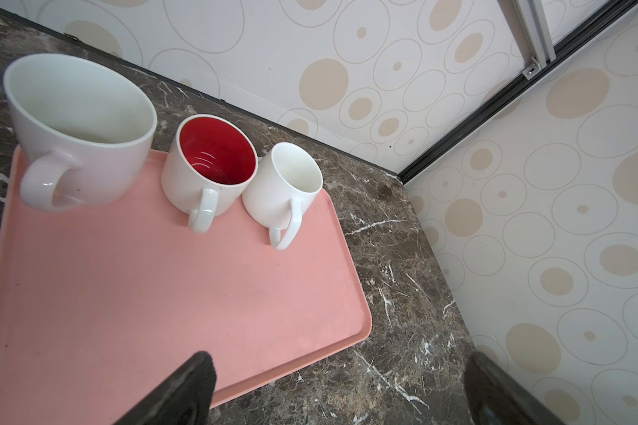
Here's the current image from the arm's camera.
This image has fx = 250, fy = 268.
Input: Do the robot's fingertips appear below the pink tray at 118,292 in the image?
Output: Yes.
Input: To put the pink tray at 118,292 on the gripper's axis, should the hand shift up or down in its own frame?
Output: You'd move down.
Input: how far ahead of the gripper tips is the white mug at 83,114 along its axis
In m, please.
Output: Around 0.175 metres to go.
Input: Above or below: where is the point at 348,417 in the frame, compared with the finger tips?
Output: In the frame, the point at 348,417 is below the finger tips.
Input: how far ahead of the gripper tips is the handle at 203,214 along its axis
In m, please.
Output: Around 0.170 metres to go.
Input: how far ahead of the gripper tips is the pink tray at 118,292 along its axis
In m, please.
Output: Around 0.117 metres to go.
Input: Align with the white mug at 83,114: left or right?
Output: The answer is left.
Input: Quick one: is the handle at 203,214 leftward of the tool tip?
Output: yes
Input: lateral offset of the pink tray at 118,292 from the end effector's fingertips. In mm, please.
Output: Around 196 millimetres to the left.
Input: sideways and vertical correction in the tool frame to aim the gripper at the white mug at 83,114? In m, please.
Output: You'd move 0.218 metres to the left and 0.070 metres up.
